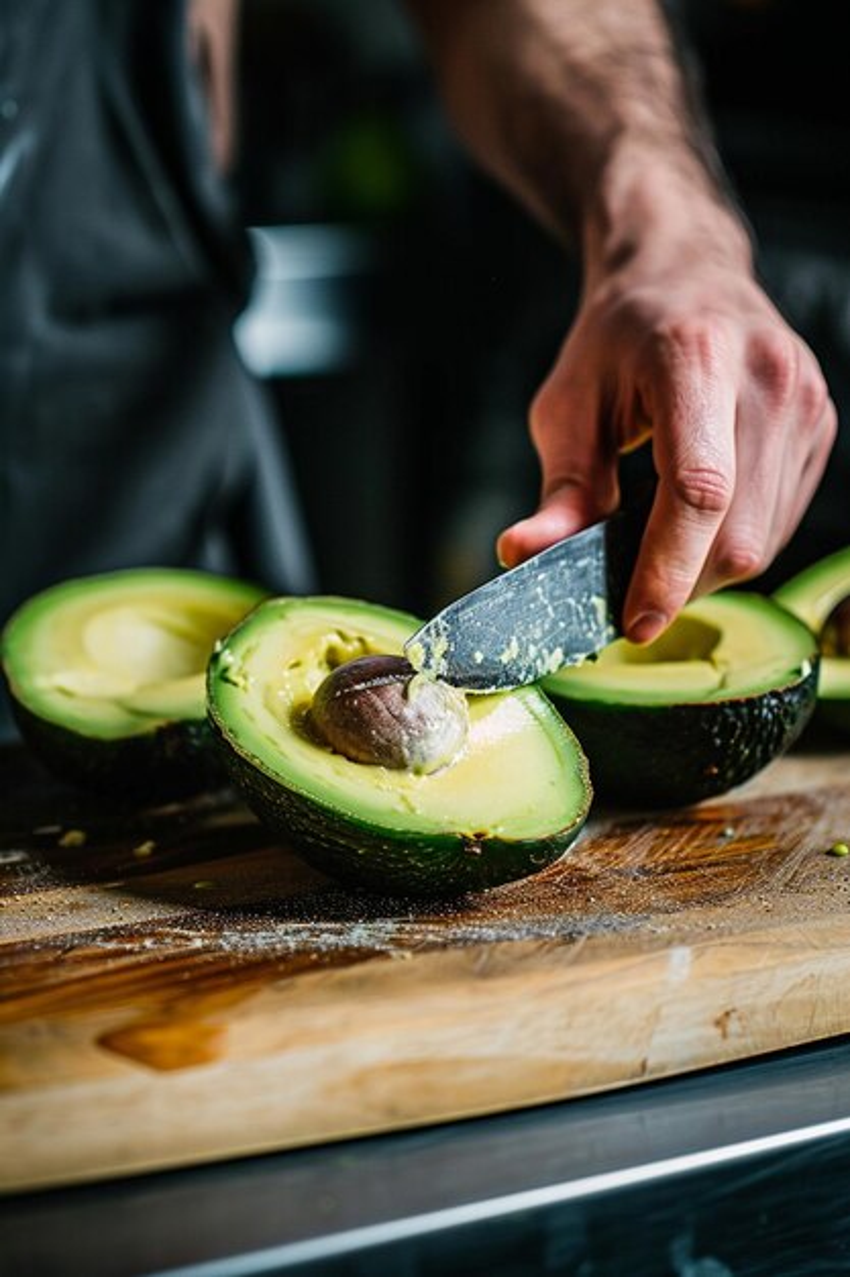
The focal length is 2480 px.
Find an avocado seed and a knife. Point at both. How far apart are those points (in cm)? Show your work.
Avocado seed: pixel (390, 714), depth ≈ 62.4 cm
Knife: pixel (535, 613), depth ≈ 66.3 cm
Gap across the image ≈ 4.6 cm
Depth gap = 66.3 − 62.4 = 3.9 cm
Straight-line distance = √(gap across the image² + depth gap²) = √(4.6² + 3.9²) = 6.0 cm
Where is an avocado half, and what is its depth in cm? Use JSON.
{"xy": [376, 802], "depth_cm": 61.0}
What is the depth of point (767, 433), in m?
0.69
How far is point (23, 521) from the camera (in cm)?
89.9
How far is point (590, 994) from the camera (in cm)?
57.9
